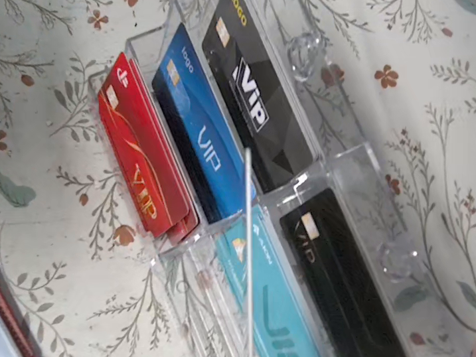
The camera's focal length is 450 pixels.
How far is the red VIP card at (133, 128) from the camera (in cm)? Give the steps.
True size ≈ 8.5 cm
Edges: (110, 72), (173, 227)
Size in the image = √((173 − 110)² + (227 − 72)²) = 167 px
Depth = focal length × true size / size in the image = 450 × 8.5 / 167 = 22.9 cm
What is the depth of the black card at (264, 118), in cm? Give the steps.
True size ≈ 8.3 cm
Edges: (217, 8), (290, 179)
Size in the image = √((290 − 217)² + (179 − 8)²) = 186 px
Depth = focal length × true size / size in the image = 450 × 8.3 / 186 = 20.1 cm
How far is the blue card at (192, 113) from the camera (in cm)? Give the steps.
True size ≈ 8.5 cm
Edges: (166, 52), (235, 213)
Size in the image = √((235 − 166)² + (213 − 52)²) = 175 px
Depth = focal length × true size / size in the image = 450 × 8.5 / 175 = 21.9 cm
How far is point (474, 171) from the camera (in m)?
0.313
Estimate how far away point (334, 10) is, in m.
0.315
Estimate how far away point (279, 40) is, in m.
0.191
